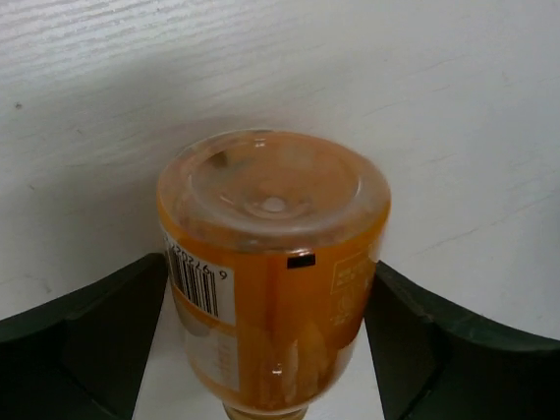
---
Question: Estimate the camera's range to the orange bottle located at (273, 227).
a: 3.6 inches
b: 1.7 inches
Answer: a

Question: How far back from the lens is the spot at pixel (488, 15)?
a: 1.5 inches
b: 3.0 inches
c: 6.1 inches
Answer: c

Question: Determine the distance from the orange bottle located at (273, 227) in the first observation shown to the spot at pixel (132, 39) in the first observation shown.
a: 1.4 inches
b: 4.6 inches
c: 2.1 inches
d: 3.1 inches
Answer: d

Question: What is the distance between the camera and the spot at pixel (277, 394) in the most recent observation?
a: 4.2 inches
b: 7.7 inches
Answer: a

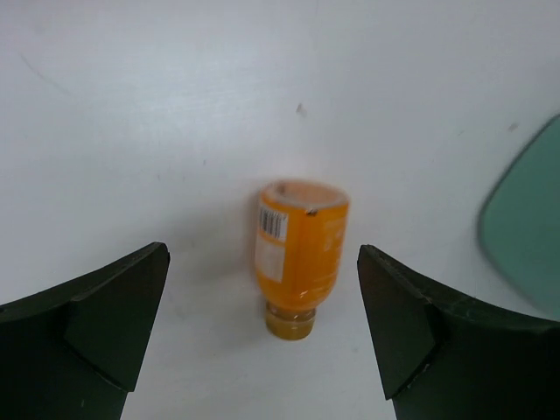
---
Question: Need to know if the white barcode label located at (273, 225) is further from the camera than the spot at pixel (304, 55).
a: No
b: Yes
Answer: a

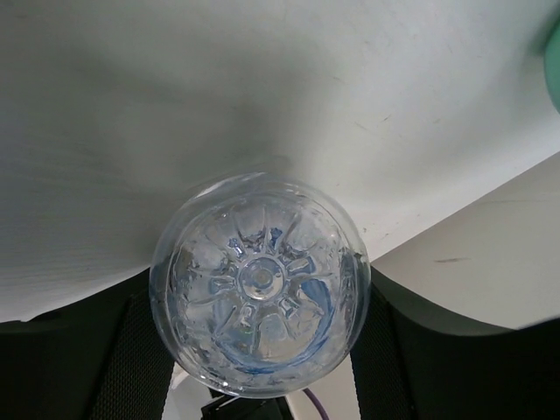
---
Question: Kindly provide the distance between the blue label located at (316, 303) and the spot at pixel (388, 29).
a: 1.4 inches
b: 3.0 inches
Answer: b

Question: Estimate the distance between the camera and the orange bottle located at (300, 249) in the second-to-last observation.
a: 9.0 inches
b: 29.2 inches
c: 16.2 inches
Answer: a

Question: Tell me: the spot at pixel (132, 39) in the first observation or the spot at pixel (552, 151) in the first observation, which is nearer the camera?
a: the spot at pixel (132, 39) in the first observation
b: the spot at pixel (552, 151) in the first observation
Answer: a

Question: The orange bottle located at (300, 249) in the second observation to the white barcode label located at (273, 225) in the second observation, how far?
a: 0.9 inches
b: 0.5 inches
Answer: a

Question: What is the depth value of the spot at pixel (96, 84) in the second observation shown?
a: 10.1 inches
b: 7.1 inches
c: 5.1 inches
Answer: a

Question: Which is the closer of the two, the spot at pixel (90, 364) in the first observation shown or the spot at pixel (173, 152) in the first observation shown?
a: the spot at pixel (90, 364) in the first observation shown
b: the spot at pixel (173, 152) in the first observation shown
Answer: a

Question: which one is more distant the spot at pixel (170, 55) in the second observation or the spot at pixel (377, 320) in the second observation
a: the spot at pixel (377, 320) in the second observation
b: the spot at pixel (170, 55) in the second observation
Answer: b

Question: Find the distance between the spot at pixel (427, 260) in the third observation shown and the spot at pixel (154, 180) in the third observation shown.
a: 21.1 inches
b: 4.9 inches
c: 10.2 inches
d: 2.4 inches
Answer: a

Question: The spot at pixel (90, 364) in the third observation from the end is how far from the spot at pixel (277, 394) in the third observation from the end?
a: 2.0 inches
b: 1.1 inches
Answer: a

